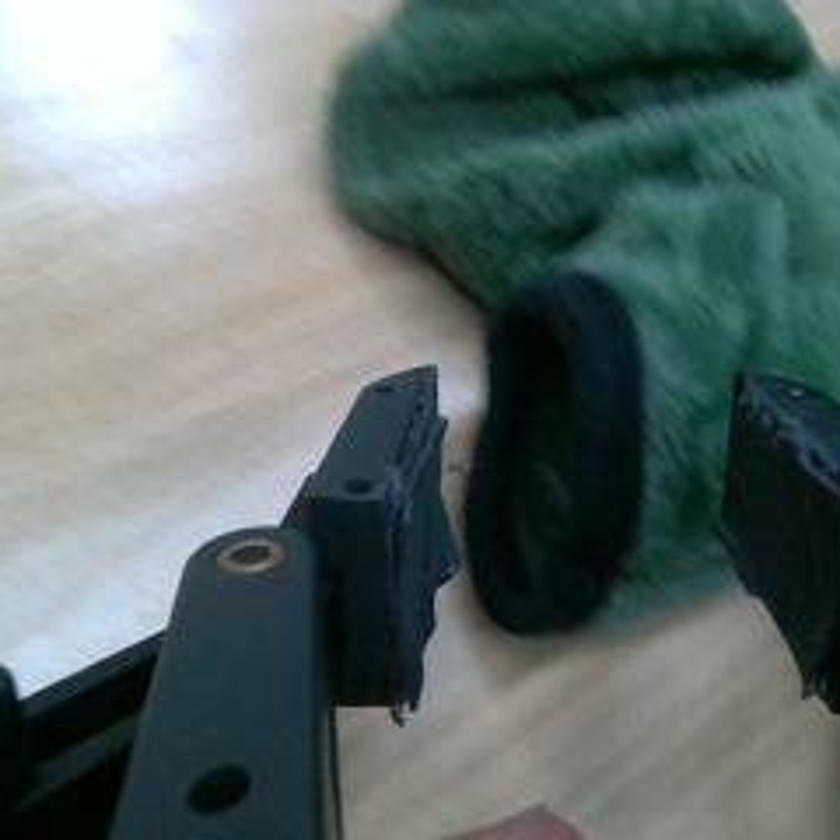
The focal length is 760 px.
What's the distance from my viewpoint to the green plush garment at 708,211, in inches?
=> Depth: 4.5 in.
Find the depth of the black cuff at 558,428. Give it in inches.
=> 4.1 in from the camera.
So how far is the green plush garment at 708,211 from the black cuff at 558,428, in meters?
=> I'd say 0.042 m.
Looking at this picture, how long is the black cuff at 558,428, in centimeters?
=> I'd put the black cuff at 558,428 at 5.2 cm.
